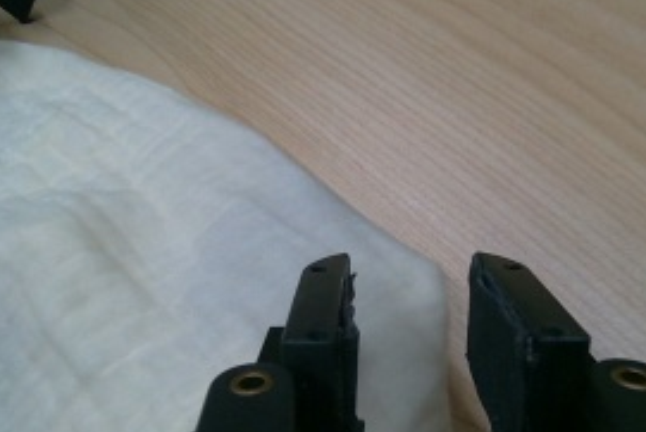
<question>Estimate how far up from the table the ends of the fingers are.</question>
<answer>2.5 cm</answer>
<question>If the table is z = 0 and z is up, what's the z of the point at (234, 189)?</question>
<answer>0.0 cm</answer>
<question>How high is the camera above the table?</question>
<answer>12.7 cm</answer>
